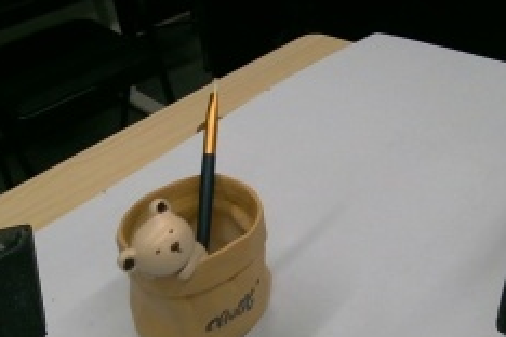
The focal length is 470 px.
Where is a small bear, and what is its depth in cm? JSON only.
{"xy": [158, 243], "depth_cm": 20.0}
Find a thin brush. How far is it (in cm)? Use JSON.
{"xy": [208, 165], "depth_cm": 25.6}
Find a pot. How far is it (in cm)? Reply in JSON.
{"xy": [197, 294], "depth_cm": 23.0}
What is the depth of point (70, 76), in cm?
107.6
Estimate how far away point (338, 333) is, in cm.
27.4
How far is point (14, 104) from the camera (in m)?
1.03
